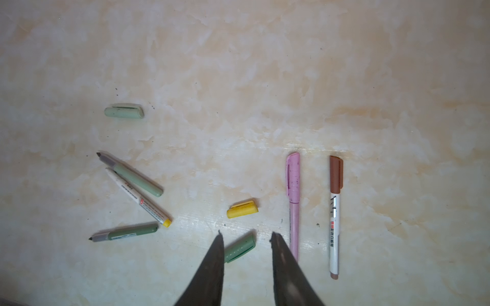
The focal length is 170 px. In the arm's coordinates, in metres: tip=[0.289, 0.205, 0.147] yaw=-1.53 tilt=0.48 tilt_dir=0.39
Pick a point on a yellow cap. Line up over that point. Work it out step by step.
Yellow cap: at (244, 208)
Spot straight below the gripper: (264, 183)
Gap right in the picture ≈ -0.025 m
Gap up in the picture ≈ -0.029 m
Picture right, in the arm's axes = (cos(yaw), sin(yaw)) = (cos(-1.53), sin(-1.53)) = (0.041, -0.999)
Picture up, in the arm's axes = (-sin(yaw), cos(yaw)) = (0.999, 0.041)
Move = gap right × picture right + gap up × picture up = -0.025 × (0.041, -0.999) + (-0.029) × (0.999, 0.041) = (-0.030, 0.024) m
Target = tip + move = (0.289, 0.205) + (-0.030, 0.024) = (0.259, 0.229) m
Distance to move = √((-0.030)² + 0.024²) = 0.038 m
Lined up before the move (within 0.02 m)? 0.038 ≥ 0.02, so no
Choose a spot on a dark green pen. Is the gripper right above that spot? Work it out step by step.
Dark green pen: at (140, 230)
Spot straight below the gripper: (264, 183)
Gap right in the picture ≈ -0.183 m
Gap up in the picture ≈ -0.069 m
Picture right, in the arm's axes = (cos(yaw), sin(yaw)) = (cos(-1.53), sin(-1.53)) = (0.041, -0.999)
Picture up, in the arm's axes = (-sin(yaw), cos(yaw)) = (0.999, 0.041)
Move = gap right × picture right + gap up × picture up = -0.183 × (0.041, -0.999) + (-0.069) × (0.999, 0.041) = (-0.076, 0.180) m
Target = tip + move = (0.289, 0.205) + (-0.076, 0.180) = (0.213, 0.385) m
Distance to move = √((-0.076)² + 0.180²) = 0.195 m
Lined up (within 0.02 m)? 0.195 ≥ 0.02, so no
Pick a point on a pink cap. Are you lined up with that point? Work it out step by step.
Pink cap: at (293, 158)
Spot straight below the gripper: (264, 183)
Gap right in the picture ≈ 0.037 m
Gap up in the picture ≈ 0.033 m
Picture right, in the arm's axes = (cos(yaw), sin(yaw)) = (cos(-1.53), sin(-1.53)) = (0.041, -0.999)
Picture up, in the arm's axes = (-sin(yaw), cos(yaw)) = (0.999, 0.041)
Move = gap right × picture right + gap up × picture up = 0.037 × (0.041, -0.999) + 0.033 × (0.999, 0.041) = (0.034, -0.036) m
Target = tip + move = (0.289, 0.205) + (0.034, -0.036) = (0.323, 0.169) m
Distance to move = √(0.034² + (-0.036)²) = 0.050 m
Lined up (within 0.02 m)? 0.050 ≥ 0.02, so no
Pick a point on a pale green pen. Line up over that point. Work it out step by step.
Pale green pen: at (131, 176)
Spot straight below the gripper: (264, 183)
Gap right in the picture ≈ -0.193 m
Gap up in the picture ≈ 0.006 m
Picture right, in the arm's axes = (cos(yaw), sin(yaw)) = (cos(-1.53), sin(-1.53)) = (0.041, -0.999)
Picture up, in the arm's axes = (-sin(yaw), cos(yaw)) = (0.999, 0.041)
Move = gap right × picture right + gap up × picture up = -0.193 × (0.041, -0.999) + 0.006 × (0.999, 0.041) = (-0.002, 0.193) m
Target = tip + move = (0.289, 0.205) + (-0.002, 0.193) = (0.287, 0.398) m
Distance to move = √((-0.002)² + 0.193²) = 0.193 m
Lined up before the move (within 0.02 m)? 0.193 ≥ 0.02, so no
